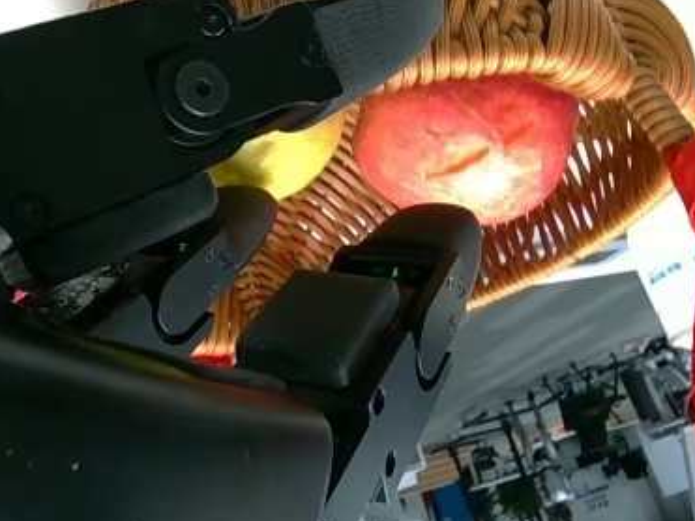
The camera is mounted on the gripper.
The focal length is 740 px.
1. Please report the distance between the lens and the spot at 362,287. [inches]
4.7 inches
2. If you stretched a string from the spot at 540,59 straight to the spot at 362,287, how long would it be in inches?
3.0 inches
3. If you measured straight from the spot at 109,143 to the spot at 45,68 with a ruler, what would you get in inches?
0.4 inches
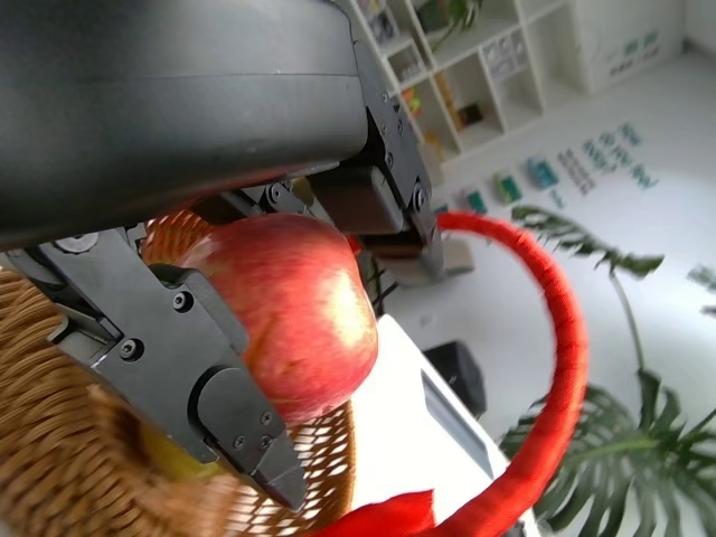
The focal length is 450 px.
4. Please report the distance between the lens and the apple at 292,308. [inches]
5.0 inches
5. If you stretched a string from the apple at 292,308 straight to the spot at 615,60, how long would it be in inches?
161.4 inches
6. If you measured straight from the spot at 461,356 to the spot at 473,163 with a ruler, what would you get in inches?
78.7 inches
